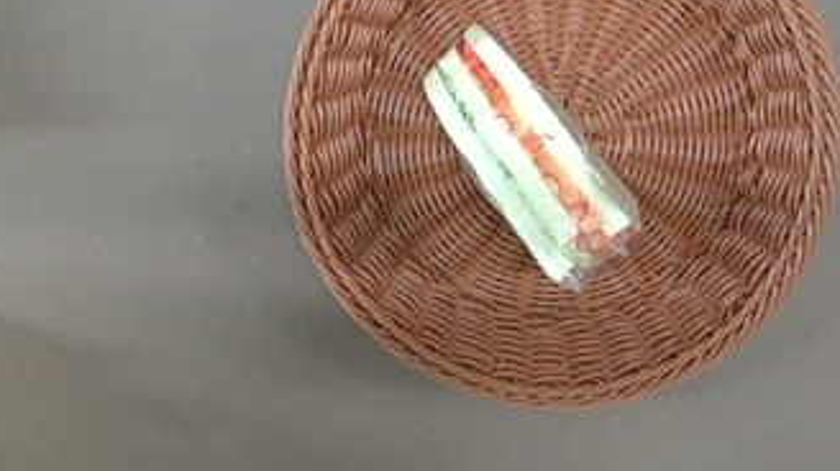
The sandwich at (528,157) is at a depth of 19.2 in.
To grasp the sandwich at (528,157), the gripper must open about 2.1 in.
The distance separating the round reddish-brown basket at (708,21) and the sandwich at (528,157) is roughly 5.6 in.
